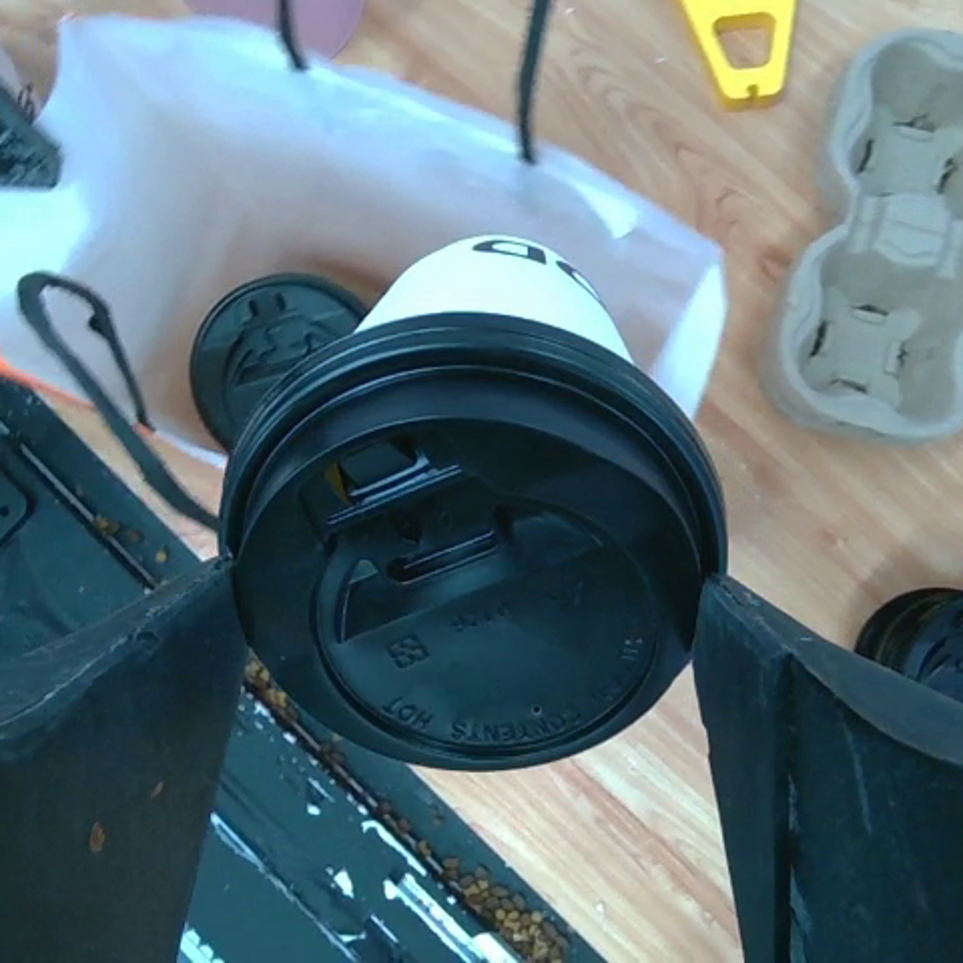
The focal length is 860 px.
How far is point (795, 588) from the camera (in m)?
0.491
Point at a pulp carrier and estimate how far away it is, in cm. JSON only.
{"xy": [905, 231], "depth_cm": 43.1}
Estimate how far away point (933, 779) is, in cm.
6.2
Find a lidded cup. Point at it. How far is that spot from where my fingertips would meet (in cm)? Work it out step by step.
Where the fingertips would meet: at (468, 581), depth ≈ 14.9 cm
Lidded cup: at (474, 582), depth ≈ 13.9 cm
Ahead = object depth - fingertip depth = 13.9 - 14.9 = -1.0 cm
Right of the fingertips ≈ 0.1 cm
Down from the fingertips ≈ -0.1 cm
Total distance = √(ahead² + right² + down²) = √((-1.0)² + 0.1² + (-0.1)²) = 1.0 cm
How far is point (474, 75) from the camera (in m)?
0.527
